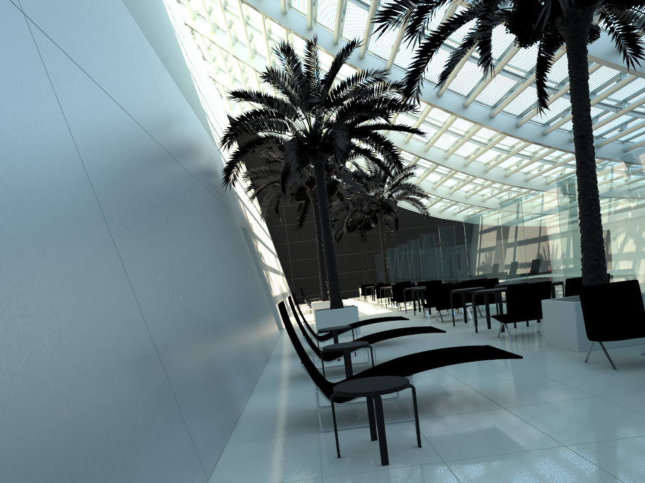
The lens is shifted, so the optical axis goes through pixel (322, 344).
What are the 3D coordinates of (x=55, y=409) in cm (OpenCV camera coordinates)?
(-107, 26, 220)

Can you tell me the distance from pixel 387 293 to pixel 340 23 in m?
10.4

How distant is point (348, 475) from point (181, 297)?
239 cm

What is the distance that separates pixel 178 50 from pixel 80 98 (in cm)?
1267

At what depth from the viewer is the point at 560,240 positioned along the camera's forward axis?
31.9 ft

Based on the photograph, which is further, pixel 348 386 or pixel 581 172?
pixel 581 172

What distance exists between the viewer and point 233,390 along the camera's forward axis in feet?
19.3

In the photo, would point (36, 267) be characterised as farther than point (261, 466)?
No

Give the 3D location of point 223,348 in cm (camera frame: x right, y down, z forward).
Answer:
(-111, 5, 617)

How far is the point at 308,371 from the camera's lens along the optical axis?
4.68 m

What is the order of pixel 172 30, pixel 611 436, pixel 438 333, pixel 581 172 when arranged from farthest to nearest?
pixel 172 30, pixel 438 333, pixel 581 172, pixel 611 436

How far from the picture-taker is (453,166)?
2460 cm

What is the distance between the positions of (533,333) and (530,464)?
6.40 m

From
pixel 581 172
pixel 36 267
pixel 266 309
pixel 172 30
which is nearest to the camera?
pixel 36 267

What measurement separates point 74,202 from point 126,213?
3.39ft

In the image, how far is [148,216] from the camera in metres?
4.89

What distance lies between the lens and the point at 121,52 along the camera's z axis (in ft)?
21.1

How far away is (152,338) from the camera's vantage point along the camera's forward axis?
3760 millimetres

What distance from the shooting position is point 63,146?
3.37 metres

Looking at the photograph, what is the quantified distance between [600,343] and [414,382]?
6.76ft

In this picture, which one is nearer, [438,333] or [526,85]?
[438,333]

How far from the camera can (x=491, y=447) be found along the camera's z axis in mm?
3835

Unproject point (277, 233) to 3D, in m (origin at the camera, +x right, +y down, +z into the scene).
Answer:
(-3.05, -7.44, 37.14)
